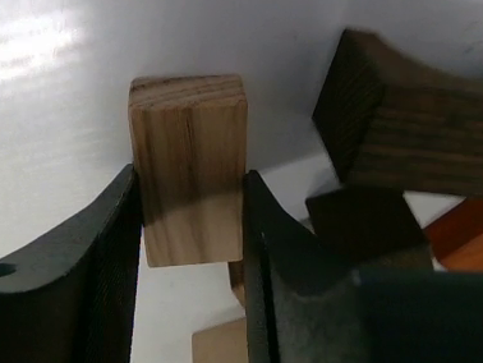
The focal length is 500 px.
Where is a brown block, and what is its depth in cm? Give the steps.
Position in the image: (188, 120)
Edge pixels: (138, 172), (244, 169)
Apparent span = √((244 − 138)² + (172 − 169)²) = 106 px
Actual span ≈ 2.9 cm
Distance from the camera = focal length × actual span / apparent span = 500 × 2.9 / 106 = 13.7 cm
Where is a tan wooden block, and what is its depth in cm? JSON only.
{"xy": [220, 347], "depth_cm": 19.2}
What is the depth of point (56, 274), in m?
0.071
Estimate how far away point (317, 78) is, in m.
0.137
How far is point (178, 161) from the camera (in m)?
0.133
